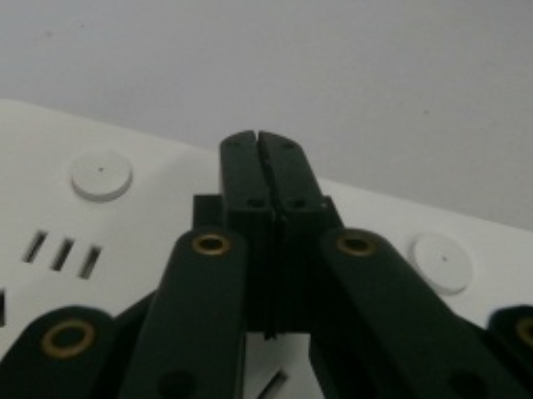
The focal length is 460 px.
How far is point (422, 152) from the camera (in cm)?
17.1
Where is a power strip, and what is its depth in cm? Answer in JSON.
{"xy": [26, 221], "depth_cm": 10.2}
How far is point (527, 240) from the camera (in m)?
0.115
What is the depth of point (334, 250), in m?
0.068
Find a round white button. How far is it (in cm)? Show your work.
Location: (99, 169)
Opposite edges: (72, 176), (131, 176)
Size in the image = 131 - 72 = 59 px
Actual size ≈ 1.4 cm
Distance from the camera = focal length * actual size / size in the image = 460 * 1.4 / 59 = 10.9 cm
